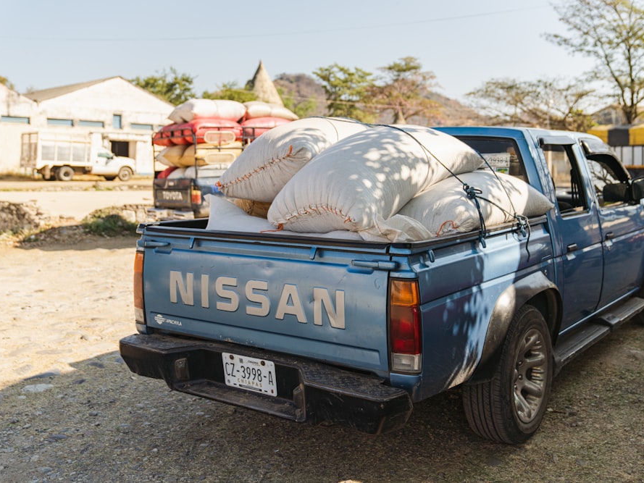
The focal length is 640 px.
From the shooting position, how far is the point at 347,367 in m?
2.83

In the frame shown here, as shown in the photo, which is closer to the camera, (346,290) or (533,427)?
(346,290)

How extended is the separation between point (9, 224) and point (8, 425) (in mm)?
10331

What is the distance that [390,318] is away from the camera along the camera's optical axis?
2637mm

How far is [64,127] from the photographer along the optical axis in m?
38.5

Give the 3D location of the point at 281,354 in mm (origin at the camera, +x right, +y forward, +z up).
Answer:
(-190, 3028, -532)

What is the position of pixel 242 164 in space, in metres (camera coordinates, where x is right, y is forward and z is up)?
(-0.48, 3.86, 0.47)

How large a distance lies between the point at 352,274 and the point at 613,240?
267 cm

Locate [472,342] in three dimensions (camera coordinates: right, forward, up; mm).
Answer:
(696, 2953, -465)

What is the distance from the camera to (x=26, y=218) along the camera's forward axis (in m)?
12.8

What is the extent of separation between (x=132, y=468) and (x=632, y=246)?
384cm

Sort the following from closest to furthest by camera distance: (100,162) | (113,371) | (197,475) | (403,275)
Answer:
(403,275)
(197,475)
(113,371)
(100,162)

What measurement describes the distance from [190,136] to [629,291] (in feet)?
28.1

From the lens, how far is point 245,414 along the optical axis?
395cm

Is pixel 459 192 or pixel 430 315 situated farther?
pixel 459 192

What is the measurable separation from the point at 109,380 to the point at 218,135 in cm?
782

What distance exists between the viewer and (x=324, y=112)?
64883 mm

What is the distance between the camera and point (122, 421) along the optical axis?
3899 millimetres

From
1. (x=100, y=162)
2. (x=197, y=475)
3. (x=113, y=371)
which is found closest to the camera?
(x=197, y=475)

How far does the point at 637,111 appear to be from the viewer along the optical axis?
36472 millimetres

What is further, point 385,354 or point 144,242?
point 144,242

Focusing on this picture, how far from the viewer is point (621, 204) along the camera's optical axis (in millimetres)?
4844

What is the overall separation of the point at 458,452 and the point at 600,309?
180 cm
